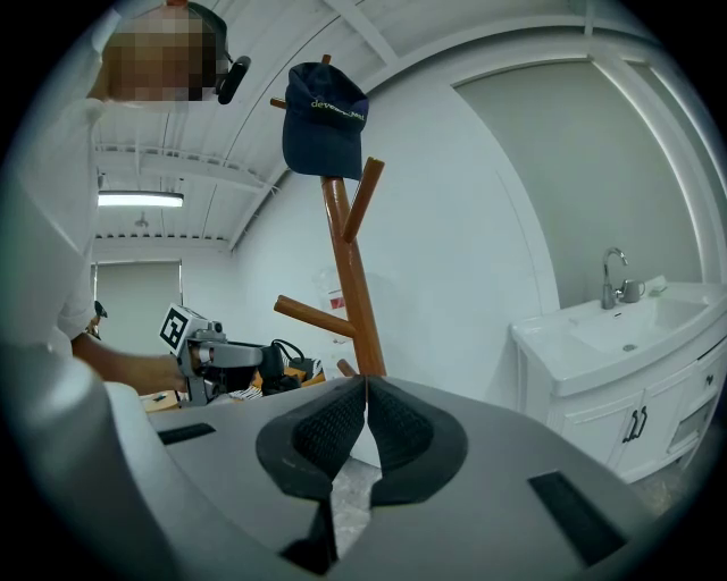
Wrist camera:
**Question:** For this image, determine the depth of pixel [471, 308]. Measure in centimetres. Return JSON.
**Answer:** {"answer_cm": 79}

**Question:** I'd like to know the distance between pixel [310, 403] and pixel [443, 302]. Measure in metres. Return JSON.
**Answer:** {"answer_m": 0.92}

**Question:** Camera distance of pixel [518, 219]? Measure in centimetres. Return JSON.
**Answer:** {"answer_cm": 62}

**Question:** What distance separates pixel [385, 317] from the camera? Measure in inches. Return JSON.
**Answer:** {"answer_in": 43}

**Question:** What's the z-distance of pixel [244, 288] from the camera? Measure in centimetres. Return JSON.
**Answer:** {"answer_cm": 275}

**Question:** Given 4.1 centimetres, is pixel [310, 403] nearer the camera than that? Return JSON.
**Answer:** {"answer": false}

